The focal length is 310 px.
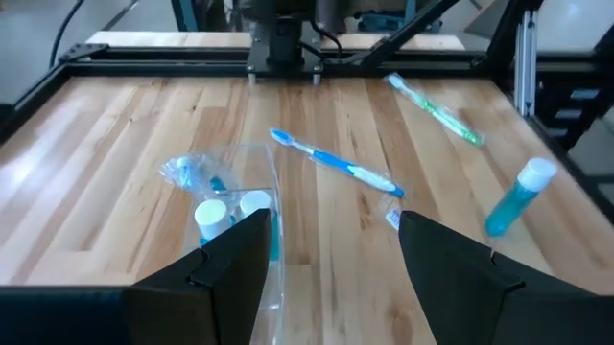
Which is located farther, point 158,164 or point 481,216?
point 158,164

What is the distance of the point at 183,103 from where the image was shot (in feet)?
1.561

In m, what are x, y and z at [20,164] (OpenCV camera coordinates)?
(-0.358, -0.013, 0.381)

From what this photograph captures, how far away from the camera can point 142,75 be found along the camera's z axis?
0.527 metres

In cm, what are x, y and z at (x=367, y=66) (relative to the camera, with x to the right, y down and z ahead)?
(9.9, -18.4, 52.4)

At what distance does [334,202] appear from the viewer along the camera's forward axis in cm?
34.7

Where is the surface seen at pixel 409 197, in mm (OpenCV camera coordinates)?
(114, 26, 353)

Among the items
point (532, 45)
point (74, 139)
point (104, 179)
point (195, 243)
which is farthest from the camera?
point (532, 45)

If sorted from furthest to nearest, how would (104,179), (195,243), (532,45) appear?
1. (532,45)
2. (104,179)
3. (195,243)

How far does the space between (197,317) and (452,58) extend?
623 mm

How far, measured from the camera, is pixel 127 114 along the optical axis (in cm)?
45.4

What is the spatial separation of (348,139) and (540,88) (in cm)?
39.9

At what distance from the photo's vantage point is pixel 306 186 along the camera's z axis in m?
0.362

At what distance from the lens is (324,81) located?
1.723 feet

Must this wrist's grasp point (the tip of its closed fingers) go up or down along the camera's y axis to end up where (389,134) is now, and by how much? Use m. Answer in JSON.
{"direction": "up", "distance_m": 0.075}

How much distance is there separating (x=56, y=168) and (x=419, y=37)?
0.667m

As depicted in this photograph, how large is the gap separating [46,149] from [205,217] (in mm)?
334

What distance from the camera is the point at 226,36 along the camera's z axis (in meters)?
0.623

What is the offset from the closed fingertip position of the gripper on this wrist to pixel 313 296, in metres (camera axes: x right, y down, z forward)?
(-0.006, 0.088, 0.164)

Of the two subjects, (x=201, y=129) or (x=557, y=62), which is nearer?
(x=201, y=129)

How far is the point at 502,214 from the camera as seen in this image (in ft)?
1.007

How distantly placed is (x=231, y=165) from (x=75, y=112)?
273 millimetres

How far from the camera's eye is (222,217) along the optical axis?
8.42 inches

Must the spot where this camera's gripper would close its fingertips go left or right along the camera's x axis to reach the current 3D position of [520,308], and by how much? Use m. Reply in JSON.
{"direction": "right", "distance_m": 0.027}

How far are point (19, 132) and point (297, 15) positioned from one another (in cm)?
42.6

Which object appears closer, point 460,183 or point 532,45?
point 460,183

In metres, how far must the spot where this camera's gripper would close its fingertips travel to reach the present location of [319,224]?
0.219
